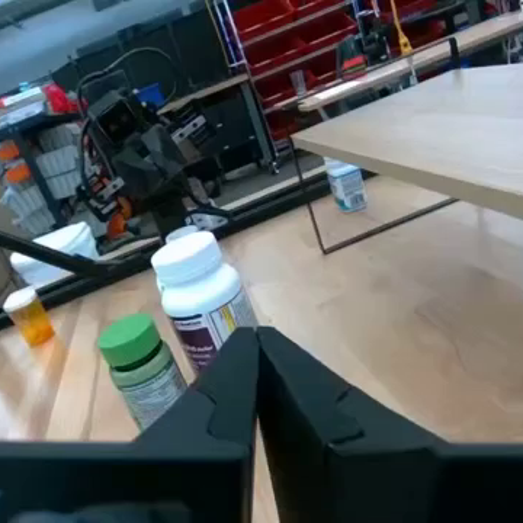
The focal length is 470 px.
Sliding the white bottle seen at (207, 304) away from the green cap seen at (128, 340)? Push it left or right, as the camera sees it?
right
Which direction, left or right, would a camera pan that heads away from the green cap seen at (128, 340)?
right
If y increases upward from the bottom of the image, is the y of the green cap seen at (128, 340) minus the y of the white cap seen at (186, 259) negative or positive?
negative
